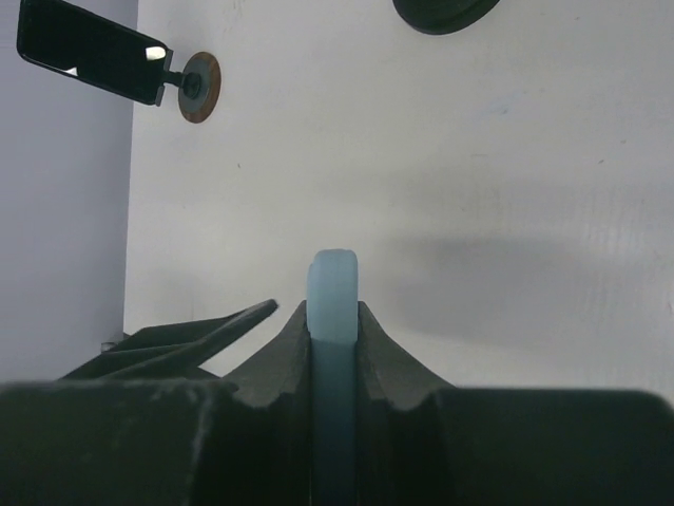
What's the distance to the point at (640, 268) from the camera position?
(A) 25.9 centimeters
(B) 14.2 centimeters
A
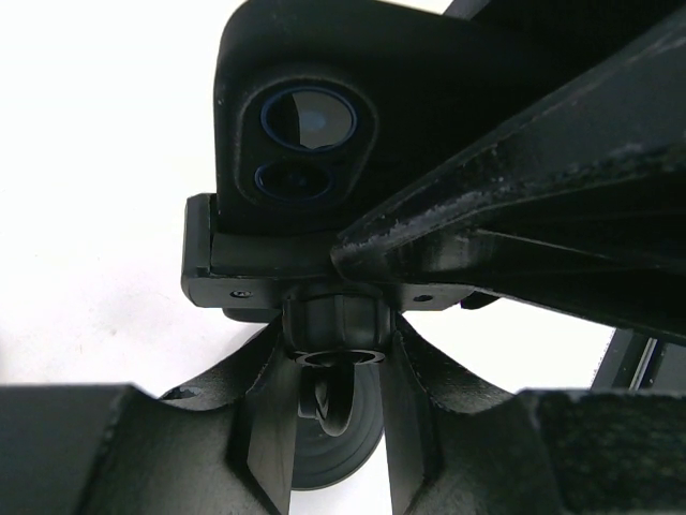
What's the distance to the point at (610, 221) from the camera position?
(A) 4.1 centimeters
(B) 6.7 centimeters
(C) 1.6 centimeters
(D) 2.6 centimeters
B
